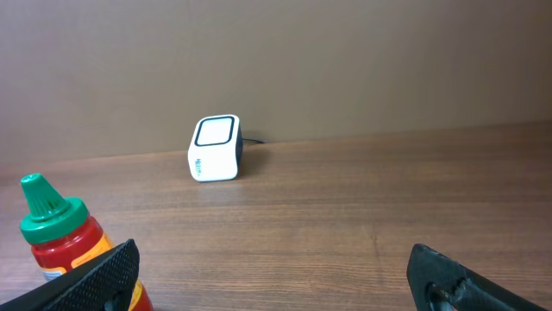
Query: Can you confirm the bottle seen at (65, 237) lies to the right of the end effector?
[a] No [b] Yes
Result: [a]
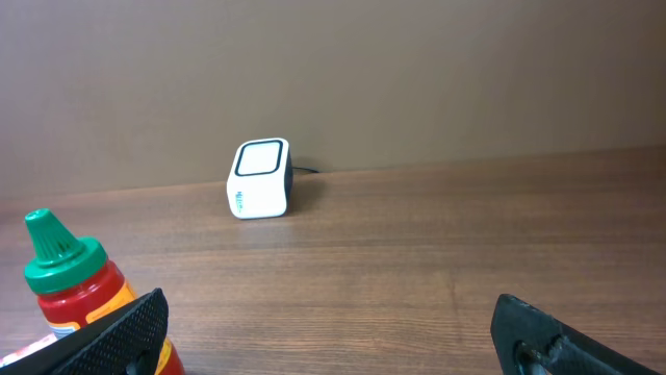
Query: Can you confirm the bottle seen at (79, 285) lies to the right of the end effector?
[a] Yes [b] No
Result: [b]
